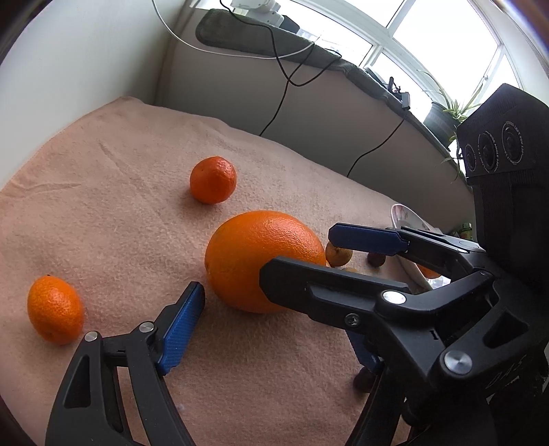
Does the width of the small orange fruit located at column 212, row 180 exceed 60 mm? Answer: no
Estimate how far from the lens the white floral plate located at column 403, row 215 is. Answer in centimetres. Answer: 30.9
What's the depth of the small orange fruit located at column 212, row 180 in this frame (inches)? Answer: 6.3
